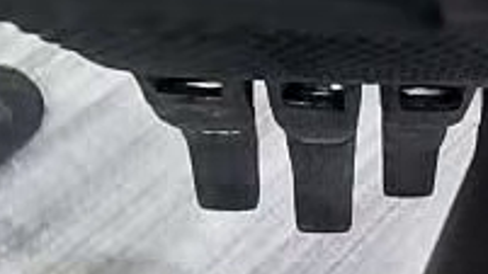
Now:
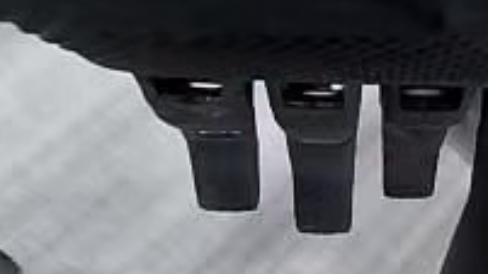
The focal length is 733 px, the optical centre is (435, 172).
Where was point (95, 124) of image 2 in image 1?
hidden
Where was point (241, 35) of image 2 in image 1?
on the gripper
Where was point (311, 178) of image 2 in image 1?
on the gripper
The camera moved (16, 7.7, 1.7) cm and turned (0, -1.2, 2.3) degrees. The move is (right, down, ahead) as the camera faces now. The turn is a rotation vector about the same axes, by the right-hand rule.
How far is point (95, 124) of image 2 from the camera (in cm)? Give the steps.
In image 1: hidden, so can't triangulate
Depth: about 59.6 cm
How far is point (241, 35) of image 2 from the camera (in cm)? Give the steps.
In image 1: it moves with the camera, so can't triangulate
Depth: about 7.8 cm
